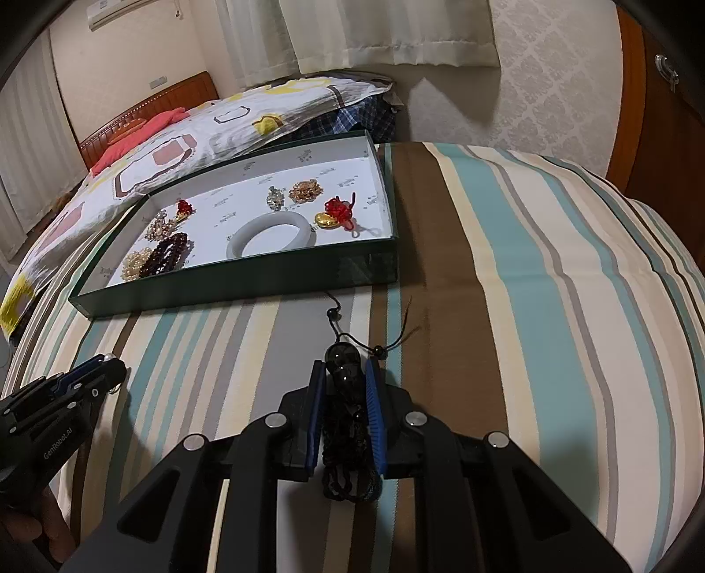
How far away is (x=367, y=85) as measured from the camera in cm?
67.0

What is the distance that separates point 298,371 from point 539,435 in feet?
0.414

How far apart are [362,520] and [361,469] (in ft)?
0.079

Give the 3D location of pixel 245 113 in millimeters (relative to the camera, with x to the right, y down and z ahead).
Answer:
(-294, -568, 623)

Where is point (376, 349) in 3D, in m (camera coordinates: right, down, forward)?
(0.017, 0.024, 0.135)

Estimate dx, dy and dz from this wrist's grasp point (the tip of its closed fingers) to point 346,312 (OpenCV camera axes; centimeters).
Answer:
(0.0, -3.1, 2.5)

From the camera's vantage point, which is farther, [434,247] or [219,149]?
[219,149]

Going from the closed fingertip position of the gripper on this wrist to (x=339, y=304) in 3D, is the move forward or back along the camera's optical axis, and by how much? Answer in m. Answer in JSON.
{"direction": "forward", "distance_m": 0.029}

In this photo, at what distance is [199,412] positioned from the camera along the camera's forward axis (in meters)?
0.126

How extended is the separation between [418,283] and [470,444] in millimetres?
107

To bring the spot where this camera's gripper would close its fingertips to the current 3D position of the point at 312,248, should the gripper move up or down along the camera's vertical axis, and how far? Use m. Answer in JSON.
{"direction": "up", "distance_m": 0.065}

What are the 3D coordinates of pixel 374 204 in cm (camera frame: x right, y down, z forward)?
(2.6, -8.3, 21.7)

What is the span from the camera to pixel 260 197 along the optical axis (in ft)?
0.872

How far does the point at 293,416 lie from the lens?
0.082 m

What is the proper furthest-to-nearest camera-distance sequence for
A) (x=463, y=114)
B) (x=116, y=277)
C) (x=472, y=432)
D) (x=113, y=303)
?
(x=463, y=114), (x=116, y=277), (x=113, y=303), (x=472, y=432)

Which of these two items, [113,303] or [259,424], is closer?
[259,424]

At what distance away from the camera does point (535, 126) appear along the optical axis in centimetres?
45.4

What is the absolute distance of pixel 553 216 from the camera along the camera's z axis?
18.1cm

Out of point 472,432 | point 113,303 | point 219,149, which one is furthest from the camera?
point 219,149

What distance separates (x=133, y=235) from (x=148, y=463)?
31.3 cm

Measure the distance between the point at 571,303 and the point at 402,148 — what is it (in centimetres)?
28.6

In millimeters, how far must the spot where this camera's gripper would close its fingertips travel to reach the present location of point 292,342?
37

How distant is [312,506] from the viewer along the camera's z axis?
9.2 cm

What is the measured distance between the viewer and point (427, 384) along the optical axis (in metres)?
0.119

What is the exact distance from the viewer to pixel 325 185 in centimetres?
25.5

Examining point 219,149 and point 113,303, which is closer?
point 113,303

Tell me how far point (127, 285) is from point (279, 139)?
65.8cm
